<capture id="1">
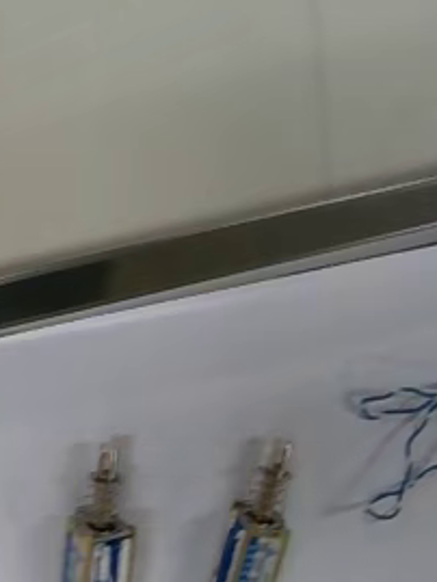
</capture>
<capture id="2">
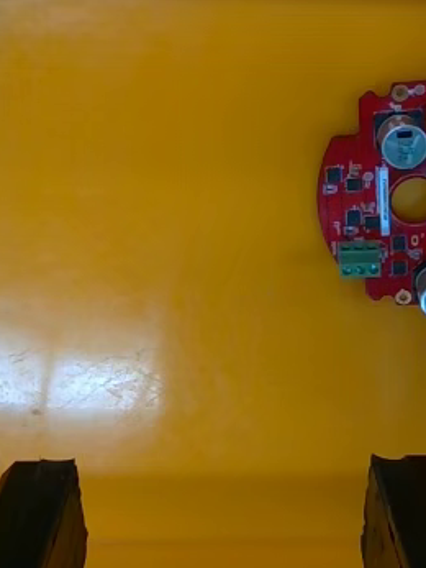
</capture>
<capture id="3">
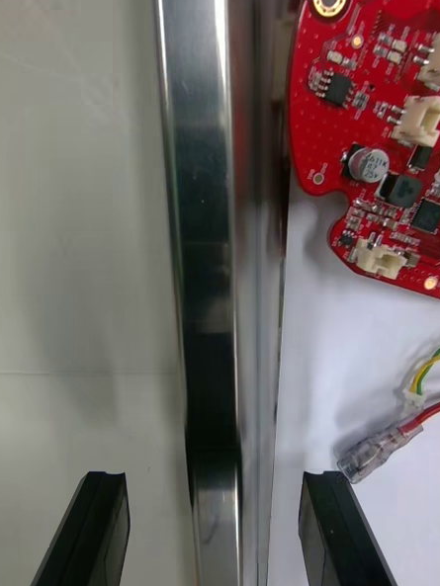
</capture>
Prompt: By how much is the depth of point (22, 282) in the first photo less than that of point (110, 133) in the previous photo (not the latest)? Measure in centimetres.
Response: 4.8

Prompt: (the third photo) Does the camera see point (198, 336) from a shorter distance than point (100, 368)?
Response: Yes

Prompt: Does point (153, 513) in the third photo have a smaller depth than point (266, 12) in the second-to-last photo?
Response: Yes

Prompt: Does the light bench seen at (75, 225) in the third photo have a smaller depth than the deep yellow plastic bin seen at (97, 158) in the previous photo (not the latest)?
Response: Yes

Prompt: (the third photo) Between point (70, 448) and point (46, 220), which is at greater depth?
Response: point (70, 448)

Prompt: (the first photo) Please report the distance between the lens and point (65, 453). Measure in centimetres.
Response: 22.9

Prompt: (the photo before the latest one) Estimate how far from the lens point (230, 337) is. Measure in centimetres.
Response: 28.0

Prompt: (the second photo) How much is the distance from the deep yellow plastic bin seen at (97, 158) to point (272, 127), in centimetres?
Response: 6.7

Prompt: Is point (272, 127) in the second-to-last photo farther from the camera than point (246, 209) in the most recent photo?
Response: Yes

